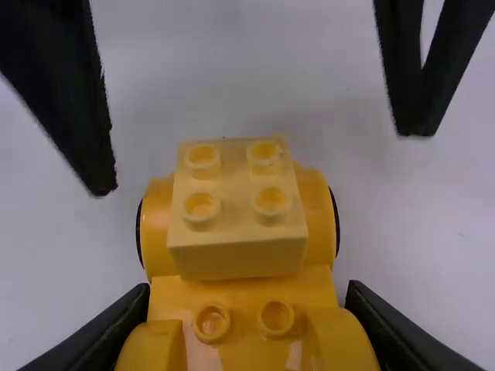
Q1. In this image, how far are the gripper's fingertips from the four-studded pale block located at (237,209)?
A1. about 1.4 in

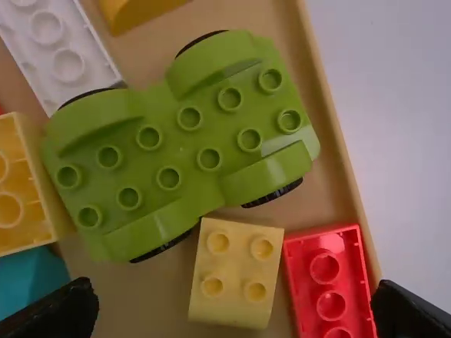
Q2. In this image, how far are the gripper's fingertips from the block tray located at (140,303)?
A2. about 2.3 in

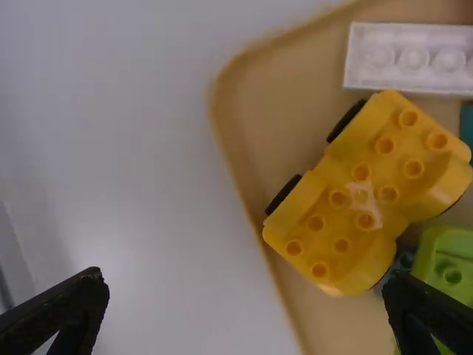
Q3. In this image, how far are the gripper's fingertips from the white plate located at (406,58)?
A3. about 5.4 in

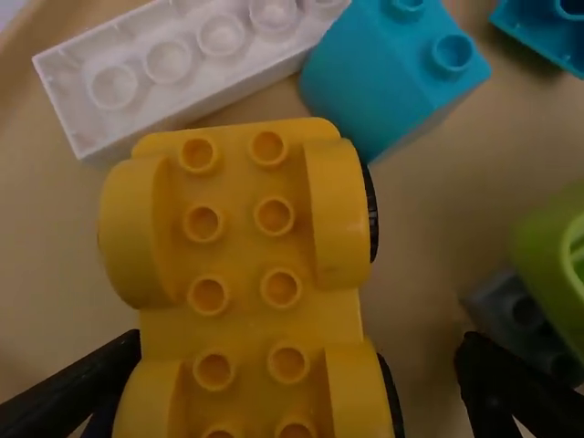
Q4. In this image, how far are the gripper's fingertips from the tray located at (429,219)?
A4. about 2.1 in

